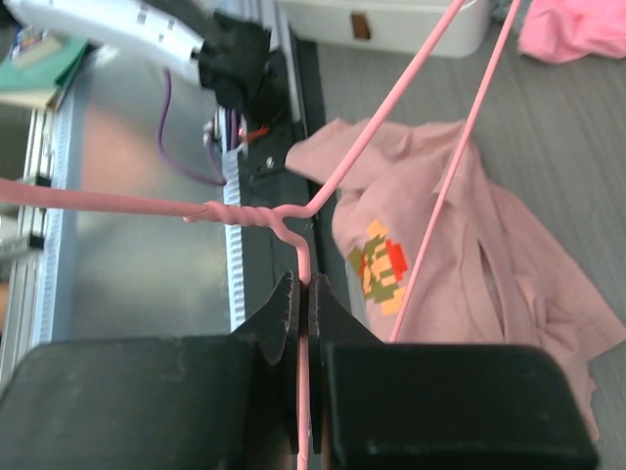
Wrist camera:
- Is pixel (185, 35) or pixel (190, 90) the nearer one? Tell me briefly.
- Closer: pixel (185, 35)
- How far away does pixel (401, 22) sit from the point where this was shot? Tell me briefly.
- About 438 mm from the camera.
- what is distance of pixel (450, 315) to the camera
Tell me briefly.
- 338 mm.
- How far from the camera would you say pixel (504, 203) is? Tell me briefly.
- It's 393 mm away.
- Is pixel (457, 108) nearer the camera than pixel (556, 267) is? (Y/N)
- N.
